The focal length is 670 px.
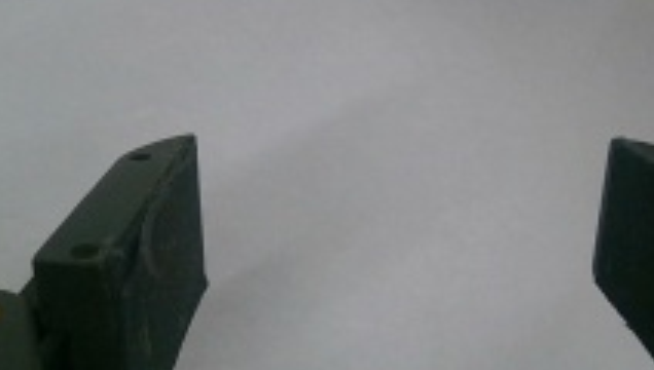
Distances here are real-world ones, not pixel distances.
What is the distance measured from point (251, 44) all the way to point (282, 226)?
50 millimetres

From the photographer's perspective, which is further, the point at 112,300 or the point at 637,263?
the point at 637,263

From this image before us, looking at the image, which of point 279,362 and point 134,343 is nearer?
point 134,343

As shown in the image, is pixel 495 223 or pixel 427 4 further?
pixel 427 4

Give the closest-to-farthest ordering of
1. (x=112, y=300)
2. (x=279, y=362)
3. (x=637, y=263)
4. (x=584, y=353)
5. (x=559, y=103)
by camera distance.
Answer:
(x=112, y=300) < (x=637, y=263) < (x=279, y=362) < (x=584, y=353) < (x=559, y=103)

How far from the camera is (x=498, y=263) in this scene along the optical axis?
167 mm

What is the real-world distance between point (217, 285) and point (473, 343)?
61 millimetres

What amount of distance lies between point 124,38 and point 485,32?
0.344 feet

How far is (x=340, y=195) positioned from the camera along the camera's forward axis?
0.529 ft

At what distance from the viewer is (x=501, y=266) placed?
16.7 cm

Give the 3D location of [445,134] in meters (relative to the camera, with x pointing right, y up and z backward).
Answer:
(0.032, 0.014, -0.179)

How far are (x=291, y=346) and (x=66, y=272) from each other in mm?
82

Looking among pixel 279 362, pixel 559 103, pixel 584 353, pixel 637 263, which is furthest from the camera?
pixel 559 103

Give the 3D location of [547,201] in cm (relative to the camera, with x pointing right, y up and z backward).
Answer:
(6.0, -0.5, -18.0)

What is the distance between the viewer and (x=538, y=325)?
0.536 ft

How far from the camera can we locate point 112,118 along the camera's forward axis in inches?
5.96

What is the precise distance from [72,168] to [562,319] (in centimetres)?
12.2

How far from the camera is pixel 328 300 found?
150mm

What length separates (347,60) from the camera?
179 mm

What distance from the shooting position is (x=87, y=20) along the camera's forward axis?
0.524ft

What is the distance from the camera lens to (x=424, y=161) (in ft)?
0.57

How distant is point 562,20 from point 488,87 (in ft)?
0.15

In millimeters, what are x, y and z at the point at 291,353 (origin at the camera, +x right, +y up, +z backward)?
(-7, -36, -142)
